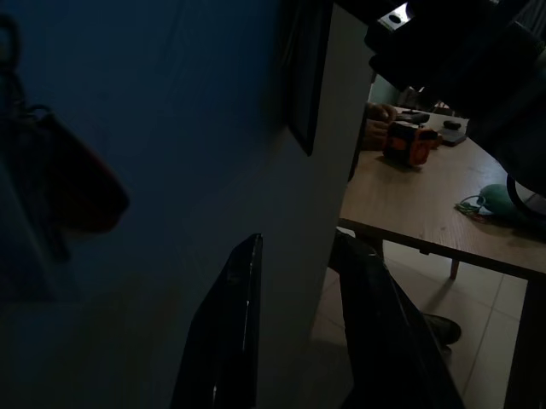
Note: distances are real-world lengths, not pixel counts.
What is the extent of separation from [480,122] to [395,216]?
451 mm

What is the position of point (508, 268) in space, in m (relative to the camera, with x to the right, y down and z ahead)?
(0.370, 0.102, 0.539)

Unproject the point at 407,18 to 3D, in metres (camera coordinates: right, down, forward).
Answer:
(0.067, -0.094, 0.172)

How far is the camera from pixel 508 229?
620mm

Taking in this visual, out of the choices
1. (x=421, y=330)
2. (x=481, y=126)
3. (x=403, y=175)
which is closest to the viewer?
(x=421, y=330)

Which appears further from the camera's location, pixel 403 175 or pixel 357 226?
pixel 403 175

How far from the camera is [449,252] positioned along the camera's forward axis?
1.855 feet

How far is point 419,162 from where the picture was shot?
82.5cm

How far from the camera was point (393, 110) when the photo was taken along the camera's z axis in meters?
0.858

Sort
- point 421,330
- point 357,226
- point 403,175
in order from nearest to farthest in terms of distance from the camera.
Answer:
point 421,330 → point 357,226 → point 403,175

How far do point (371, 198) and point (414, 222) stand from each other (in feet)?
0.324

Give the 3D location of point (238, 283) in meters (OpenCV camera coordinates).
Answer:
(-0.009, 0.019, 0.081)

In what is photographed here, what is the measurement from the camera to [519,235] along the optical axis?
605 millimetres

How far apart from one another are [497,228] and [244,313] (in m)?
0.686

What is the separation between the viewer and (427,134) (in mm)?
806

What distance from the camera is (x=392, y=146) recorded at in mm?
826

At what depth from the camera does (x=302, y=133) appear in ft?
0.785

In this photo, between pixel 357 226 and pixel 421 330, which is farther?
pixel 357 226

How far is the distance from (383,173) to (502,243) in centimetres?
28.7

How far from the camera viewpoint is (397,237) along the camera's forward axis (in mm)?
587

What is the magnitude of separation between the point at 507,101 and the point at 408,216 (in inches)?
18.70

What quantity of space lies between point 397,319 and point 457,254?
0.571 meters
